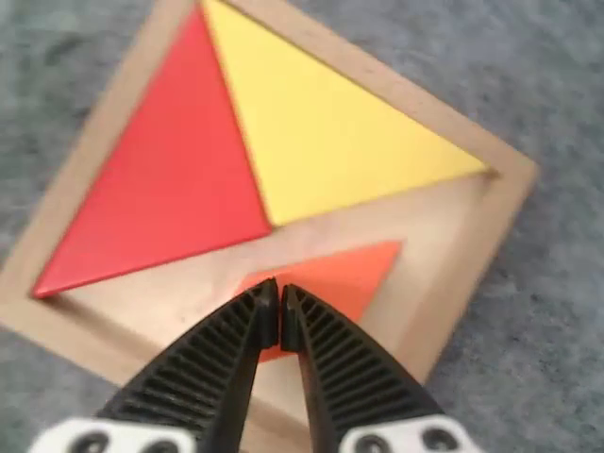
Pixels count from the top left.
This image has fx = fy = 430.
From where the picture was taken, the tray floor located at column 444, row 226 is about 13.9 cm away.
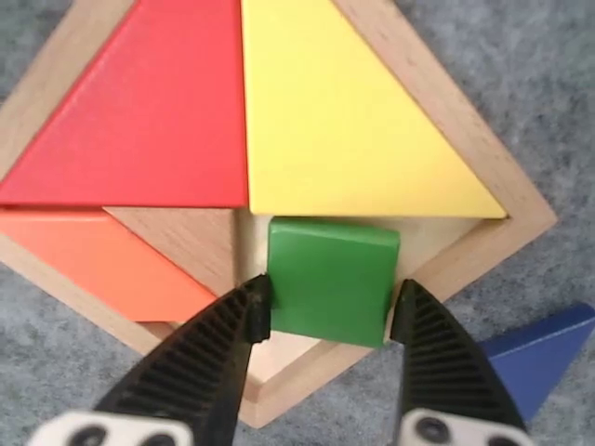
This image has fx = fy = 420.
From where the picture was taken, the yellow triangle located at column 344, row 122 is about 10.8 cm away.
